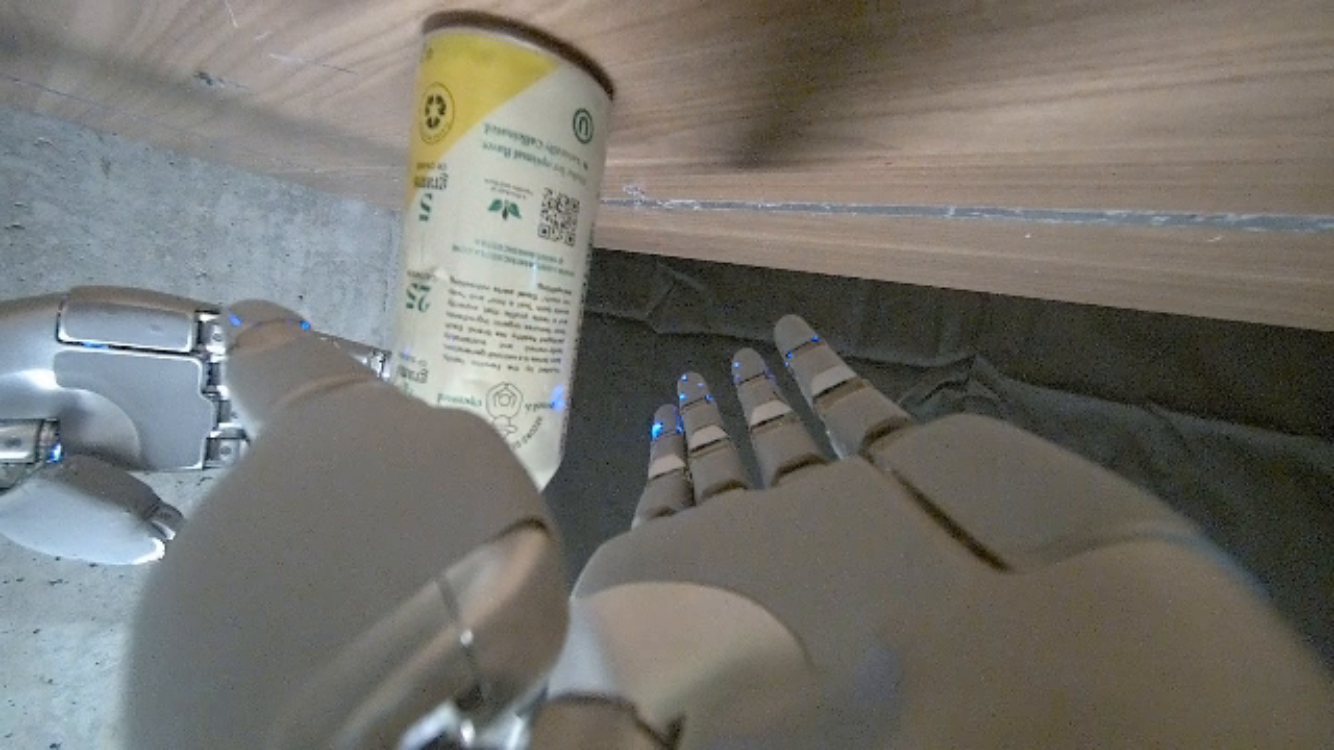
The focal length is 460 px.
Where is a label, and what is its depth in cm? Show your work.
Location: (507, 155)
Endpoints: (404, 245), (586, 267)
Size in pixels = √((586 - 404)² + (267 - 245)²) = 183 px
True size ≈ 5.6 cm
Distance from the camera = focal length × true size / size in pixels = 460 × 5.6 / 183 = 14.1 cm
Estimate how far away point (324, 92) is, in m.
0.23
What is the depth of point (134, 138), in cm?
51.4
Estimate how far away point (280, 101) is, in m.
0.26
